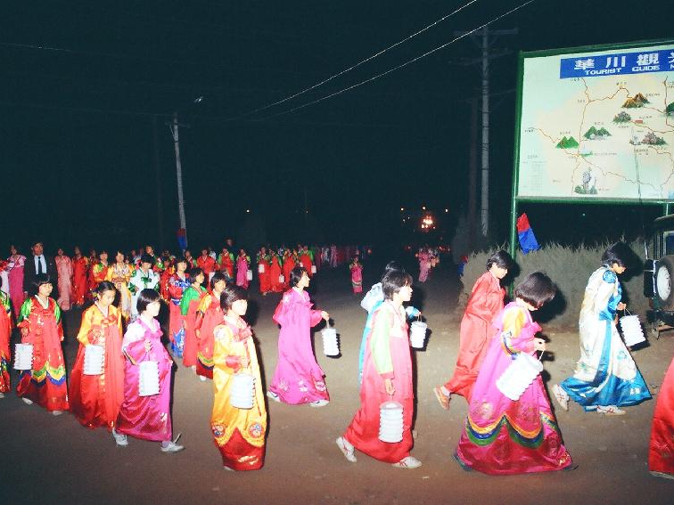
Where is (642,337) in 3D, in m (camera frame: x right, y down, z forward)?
(3.50, 0.97, 5.55)

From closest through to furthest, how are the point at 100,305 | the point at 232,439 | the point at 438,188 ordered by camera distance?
the point at 232,439 < the point at 100,305 < the point at 438,188

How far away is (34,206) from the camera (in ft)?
81.5

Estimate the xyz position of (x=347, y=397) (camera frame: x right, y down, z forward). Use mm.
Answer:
(137, 1949, 6515)

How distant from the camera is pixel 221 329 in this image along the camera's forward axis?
4.27 metres

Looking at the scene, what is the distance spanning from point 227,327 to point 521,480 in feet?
9.47

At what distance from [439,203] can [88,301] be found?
149 ft

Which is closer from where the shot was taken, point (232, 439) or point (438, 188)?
point (232, 439)

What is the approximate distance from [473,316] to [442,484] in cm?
252

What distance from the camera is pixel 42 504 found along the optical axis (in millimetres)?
4125

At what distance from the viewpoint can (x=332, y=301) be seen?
15157 mm

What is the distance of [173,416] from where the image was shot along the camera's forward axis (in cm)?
597

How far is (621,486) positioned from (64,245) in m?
25.3

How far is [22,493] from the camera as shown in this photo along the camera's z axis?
4298 millimetres

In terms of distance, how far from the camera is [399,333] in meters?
4.33

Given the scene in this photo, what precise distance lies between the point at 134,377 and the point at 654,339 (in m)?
8.48

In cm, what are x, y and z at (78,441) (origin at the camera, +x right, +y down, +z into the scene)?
(-279, 205, 527)

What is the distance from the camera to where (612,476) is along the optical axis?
434 centimetres

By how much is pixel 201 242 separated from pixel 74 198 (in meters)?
7.32

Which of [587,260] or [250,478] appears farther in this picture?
[587,260]

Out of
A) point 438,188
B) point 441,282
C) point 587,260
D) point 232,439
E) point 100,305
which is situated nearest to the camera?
point 232,439

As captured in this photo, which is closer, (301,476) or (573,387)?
(301,476)

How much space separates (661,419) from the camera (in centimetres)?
413
